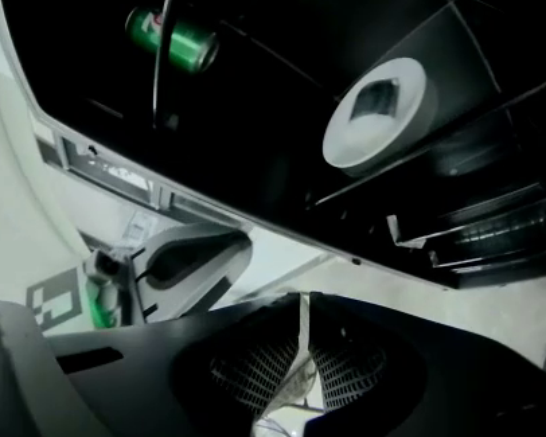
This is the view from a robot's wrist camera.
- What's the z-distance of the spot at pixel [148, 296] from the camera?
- 145 millimeters.
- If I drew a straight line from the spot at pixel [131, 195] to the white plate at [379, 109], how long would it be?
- 1620 millimeters.
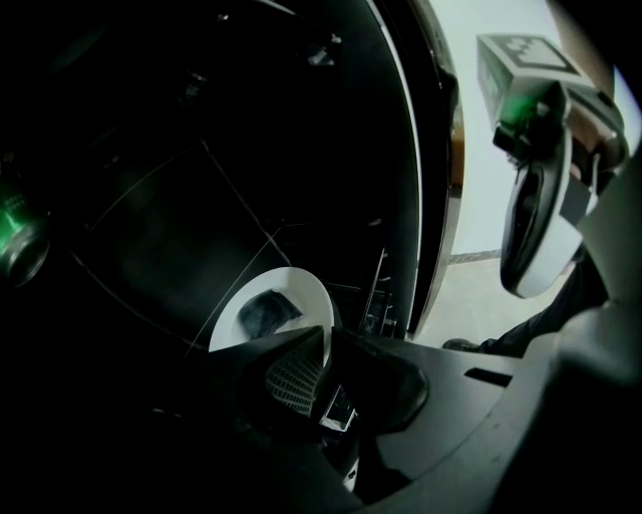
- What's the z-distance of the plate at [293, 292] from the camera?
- 149 millimeters.
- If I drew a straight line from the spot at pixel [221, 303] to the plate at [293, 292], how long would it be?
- 183 millimeters.
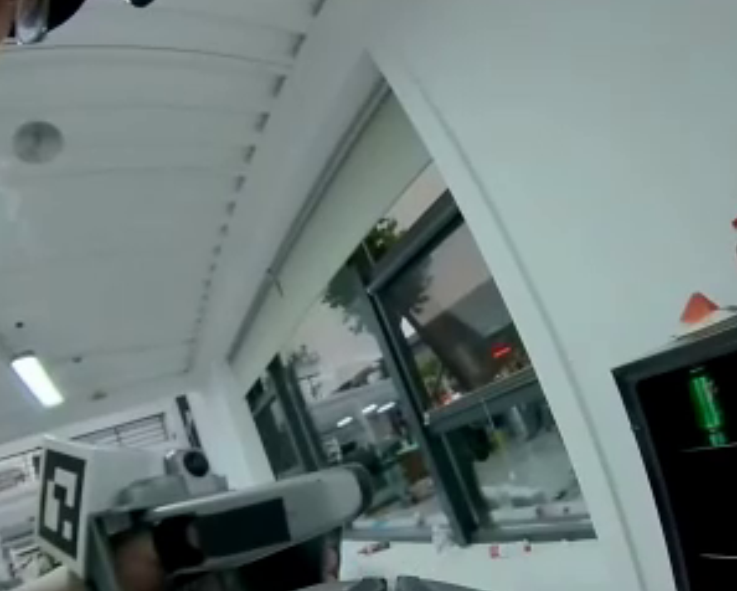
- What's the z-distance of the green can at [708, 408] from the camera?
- 502 millimeters.
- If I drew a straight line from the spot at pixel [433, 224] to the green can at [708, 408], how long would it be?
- 1362 millimeters.
